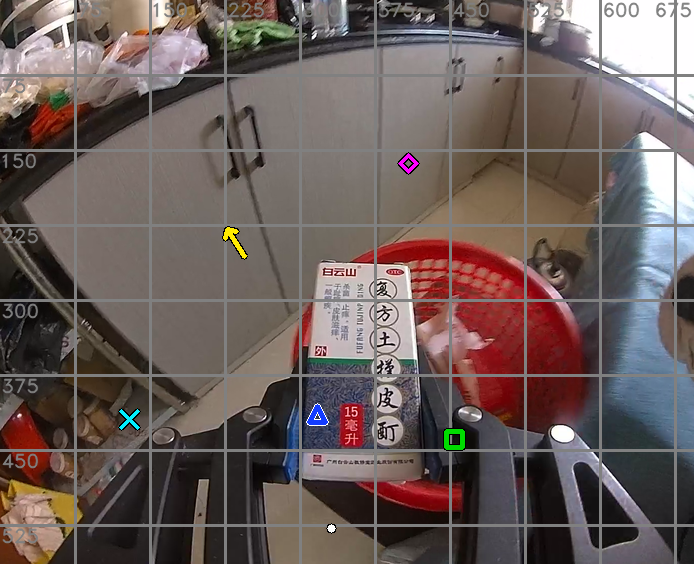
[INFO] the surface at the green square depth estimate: 7 cm.
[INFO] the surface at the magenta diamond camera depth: 95 cm.
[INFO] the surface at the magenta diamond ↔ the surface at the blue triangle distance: 99 cm.
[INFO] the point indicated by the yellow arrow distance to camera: 60 cm.
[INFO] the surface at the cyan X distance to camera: 71 cm.
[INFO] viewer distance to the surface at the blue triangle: 9 cm.
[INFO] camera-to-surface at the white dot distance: 60 cm.
